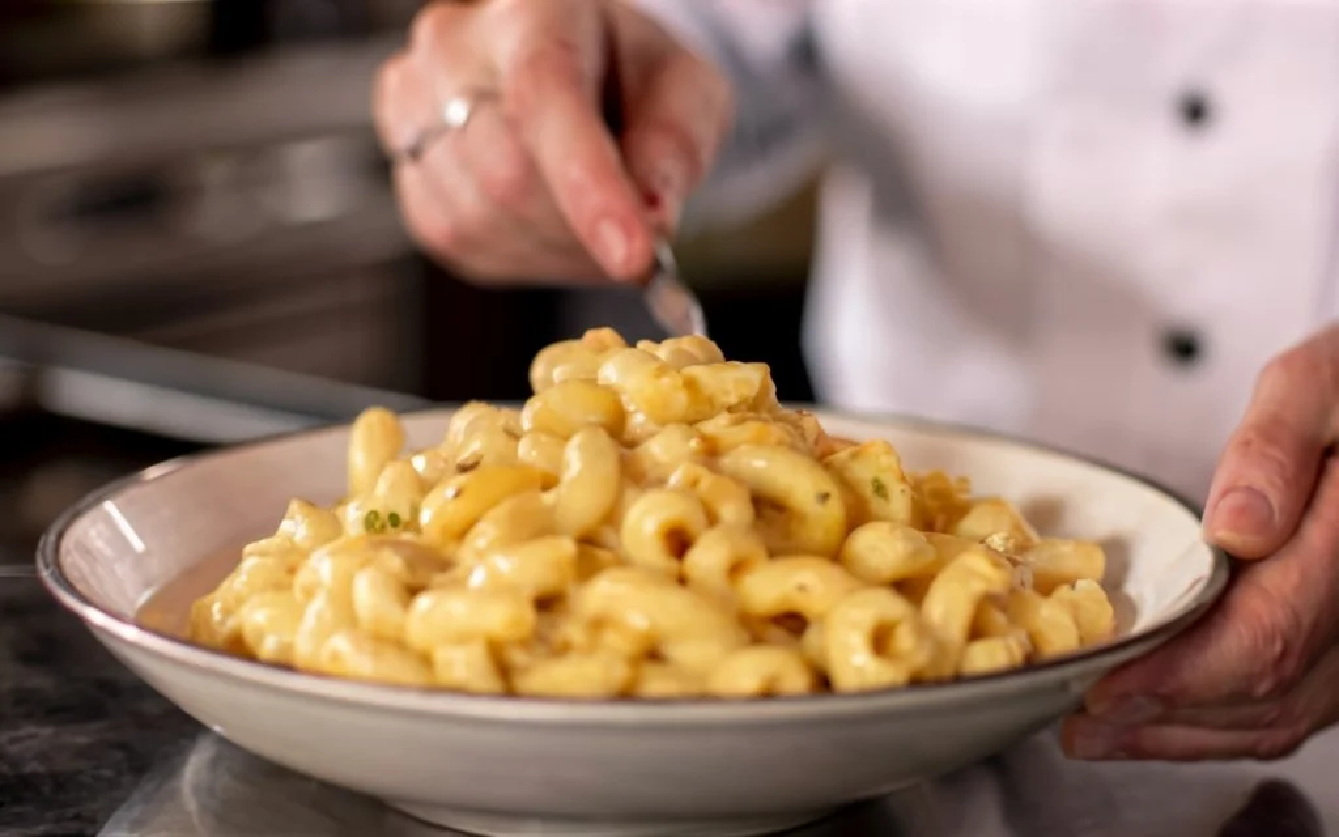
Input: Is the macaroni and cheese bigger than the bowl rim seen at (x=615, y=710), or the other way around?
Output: The bigger one is the bowl rim.
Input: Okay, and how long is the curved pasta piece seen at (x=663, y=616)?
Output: It comes to about 33 millimetres.
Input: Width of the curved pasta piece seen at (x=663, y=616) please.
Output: Something like 13 millimetres.
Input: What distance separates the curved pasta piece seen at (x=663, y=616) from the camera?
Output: 536 millimetres or so.
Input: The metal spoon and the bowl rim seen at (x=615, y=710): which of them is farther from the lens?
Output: That's the metal spoon.
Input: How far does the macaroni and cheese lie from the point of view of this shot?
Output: I'd say 562 millimetres.
